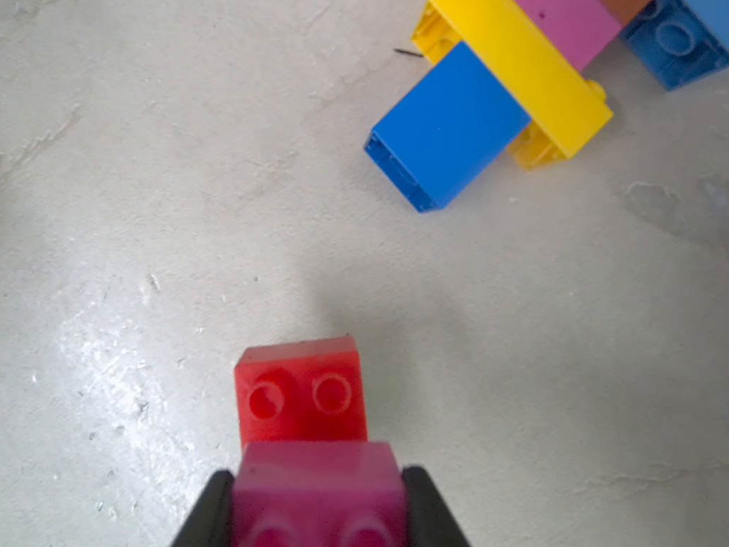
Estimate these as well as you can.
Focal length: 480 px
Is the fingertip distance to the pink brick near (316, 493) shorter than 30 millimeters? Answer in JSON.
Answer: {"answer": true}
